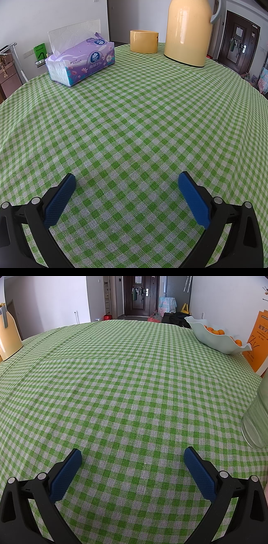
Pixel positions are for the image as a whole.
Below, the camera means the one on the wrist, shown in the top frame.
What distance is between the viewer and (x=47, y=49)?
32.37 inches

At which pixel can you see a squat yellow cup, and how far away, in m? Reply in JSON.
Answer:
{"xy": [143, 41], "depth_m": 0.288}

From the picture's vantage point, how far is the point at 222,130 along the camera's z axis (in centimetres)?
14.5

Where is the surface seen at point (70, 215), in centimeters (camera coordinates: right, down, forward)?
(-5.2, 6.7, 7.9)

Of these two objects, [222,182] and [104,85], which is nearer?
[222,182]

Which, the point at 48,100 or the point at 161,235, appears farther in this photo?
the point at 48,100

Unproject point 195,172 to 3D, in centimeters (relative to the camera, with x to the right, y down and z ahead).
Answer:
(6.0, 3.7, 10.8)

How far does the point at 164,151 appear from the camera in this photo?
12.2 centimetres

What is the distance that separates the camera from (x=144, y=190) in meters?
0.098

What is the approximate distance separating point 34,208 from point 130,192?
0.074 meters

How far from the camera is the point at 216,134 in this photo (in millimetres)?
140

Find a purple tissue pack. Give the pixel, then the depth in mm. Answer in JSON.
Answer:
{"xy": [84, 64], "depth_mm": 188}

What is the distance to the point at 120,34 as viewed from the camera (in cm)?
225.4

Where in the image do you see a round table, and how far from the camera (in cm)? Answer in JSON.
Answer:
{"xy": [138, 115], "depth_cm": 15.2}

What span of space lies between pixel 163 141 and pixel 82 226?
4.36 inches

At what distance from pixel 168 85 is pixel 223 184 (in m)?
0.175

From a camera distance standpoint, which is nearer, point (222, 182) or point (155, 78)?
point (222, 182)

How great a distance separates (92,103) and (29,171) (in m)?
0.120

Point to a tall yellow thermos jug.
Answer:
[188, 31]

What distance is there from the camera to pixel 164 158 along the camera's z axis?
118 mm

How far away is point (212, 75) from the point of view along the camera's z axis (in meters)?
0.269
